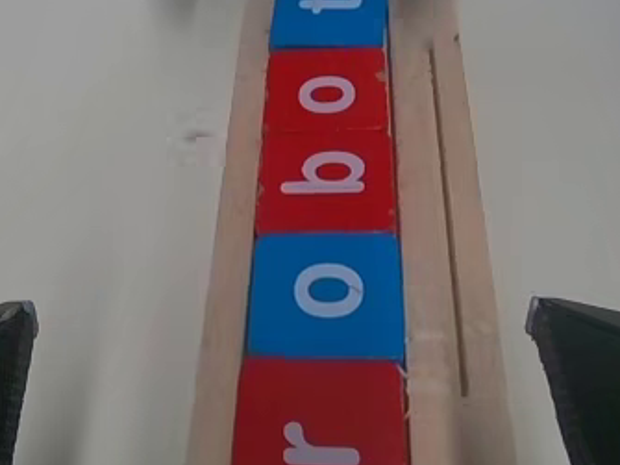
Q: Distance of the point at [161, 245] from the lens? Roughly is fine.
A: 18 centimeters
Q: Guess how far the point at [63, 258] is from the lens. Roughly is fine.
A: 17 centimeters
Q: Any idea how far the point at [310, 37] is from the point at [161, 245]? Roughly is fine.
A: 6 centimeters
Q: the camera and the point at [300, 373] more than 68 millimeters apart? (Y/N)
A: Y
